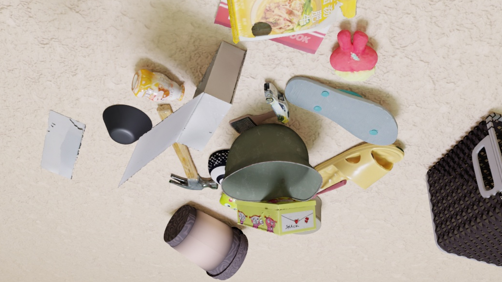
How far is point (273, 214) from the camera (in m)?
1.13
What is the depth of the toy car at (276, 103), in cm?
96.8
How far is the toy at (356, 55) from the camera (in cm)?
85.7
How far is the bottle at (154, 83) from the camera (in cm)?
95.6
